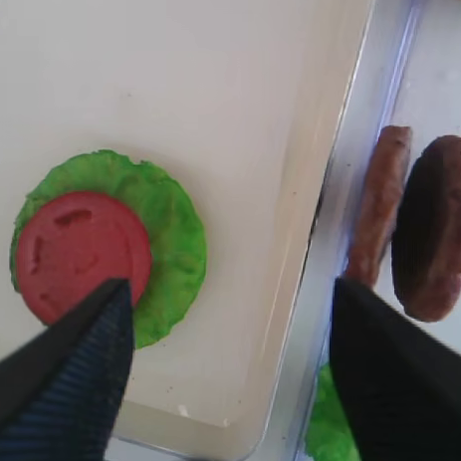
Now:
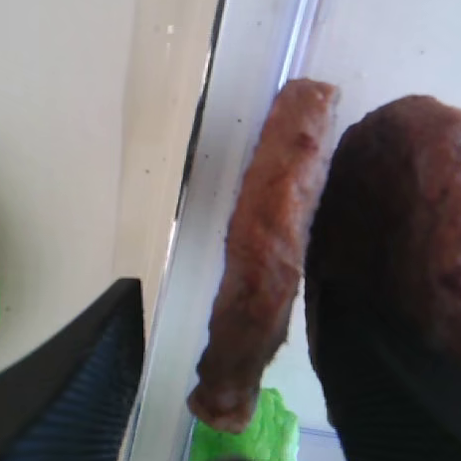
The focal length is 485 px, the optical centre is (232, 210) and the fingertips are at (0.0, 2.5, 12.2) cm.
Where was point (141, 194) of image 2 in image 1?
[290, 206]
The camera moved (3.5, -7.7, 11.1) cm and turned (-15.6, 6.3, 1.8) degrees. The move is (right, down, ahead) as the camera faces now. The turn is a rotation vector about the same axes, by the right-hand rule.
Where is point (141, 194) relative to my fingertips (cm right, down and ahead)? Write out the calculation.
Match in image 1: (290, 206)
Lens distortion: small
With the camera's turn undone = (290, 206) rotated by (15.6, -6.3, -1.8) degrees = (235, 70)
Disparity in y = 70 - 194 = -124 px
Pixels from centre = 70 - 210 = -140 px
Depth = (focal length * move down - pixels from centre * move ahead) / disparity = (485 * (-7.7) - (-140) * 11.1) / (-124) = (-3734.5 - (-1554)) / (-124) = -2180.5 / (-124) = 17.6 cm
Right of the camera = (x - centre x) * depth / focal length = (141 - 232) * 17.6 / 485 = -3.3 cm
Down from the camera = (y - centre y) * depth / focal length = (194 - 210) * 17.6 / 485 = -0.6 cm
From the fingertips = (right, down, depth) - fingertips = (-3.3, -0.6, 17.6) - (0.0, 2.5, 12.2) = (-3.3, -3.1, 5.4) cm
Would closing now pinch that exact spot? no
